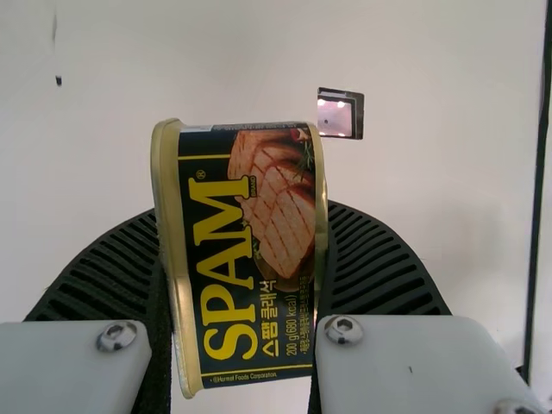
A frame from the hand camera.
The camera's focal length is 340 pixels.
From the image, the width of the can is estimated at 4.7 cm.
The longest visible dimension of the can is 8.0 cm.
